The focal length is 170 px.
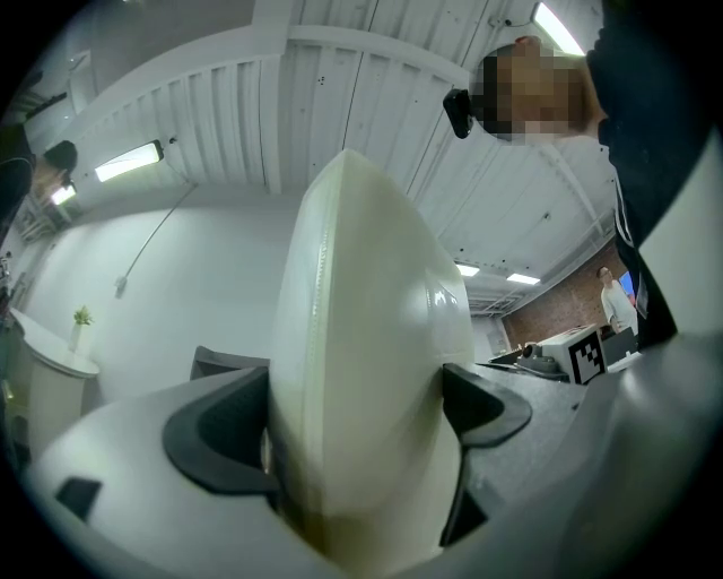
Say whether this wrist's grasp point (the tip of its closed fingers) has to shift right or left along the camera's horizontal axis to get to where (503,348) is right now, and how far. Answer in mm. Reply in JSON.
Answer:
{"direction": "right", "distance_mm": 3854}

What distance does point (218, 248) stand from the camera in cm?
103.9

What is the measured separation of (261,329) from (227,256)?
640 millimetres

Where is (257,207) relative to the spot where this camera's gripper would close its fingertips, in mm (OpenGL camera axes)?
(-967, 788, -1215)

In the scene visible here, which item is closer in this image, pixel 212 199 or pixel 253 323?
pixel 253 323

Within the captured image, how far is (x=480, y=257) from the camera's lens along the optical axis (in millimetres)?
2558

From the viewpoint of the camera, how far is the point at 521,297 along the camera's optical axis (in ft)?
11.78

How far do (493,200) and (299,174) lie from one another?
2.27 meters

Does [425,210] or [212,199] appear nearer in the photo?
[212,199]

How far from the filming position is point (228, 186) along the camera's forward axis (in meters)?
1.44

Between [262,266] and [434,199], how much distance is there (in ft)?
6.09

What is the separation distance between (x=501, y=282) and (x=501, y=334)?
6.254 feet

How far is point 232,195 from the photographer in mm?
1363

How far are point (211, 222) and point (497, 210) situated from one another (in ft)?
10.50

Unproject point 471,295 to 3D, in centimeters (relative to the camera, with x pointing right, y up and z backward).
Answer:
(241.8, -17.1, -339.8)

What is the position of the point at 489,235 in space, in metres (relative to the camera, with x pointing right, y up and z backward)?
(1.916, 0.787, -2.160)

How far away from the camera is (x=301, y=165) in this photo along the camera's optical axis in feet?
4.61

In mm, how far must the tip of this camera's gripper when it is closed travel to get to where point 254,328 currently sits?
964

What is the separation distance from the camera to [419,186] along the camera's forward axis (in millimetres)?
1605

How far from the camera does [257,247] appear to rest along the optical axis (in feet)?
3.66

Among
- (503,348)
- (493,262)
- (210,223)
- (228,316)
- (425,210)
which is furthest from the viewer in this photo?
(503,348)

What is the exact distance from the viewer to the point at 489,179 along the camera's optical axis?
4.794 ft

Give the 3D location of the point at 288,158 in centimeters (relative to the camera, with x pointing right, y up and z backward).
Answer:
(-70.7, 124.1, -133.1)

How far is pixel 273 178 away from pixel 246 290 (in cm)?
109.9

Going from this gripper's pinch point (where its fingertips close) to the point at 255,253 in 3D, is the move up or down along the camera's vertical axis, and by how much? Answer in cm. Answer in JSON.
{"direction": "up", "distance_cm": 29.6}

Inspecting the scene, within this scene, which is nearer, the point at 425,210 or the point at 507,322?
the point at 425,210

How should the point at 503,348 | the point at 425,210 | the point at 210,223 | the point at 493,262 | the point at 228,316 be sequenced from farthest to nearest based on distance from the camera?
the point at 503,348, the point at 493,262, the point at 425,210, the point at 210,223, the point at 228,316
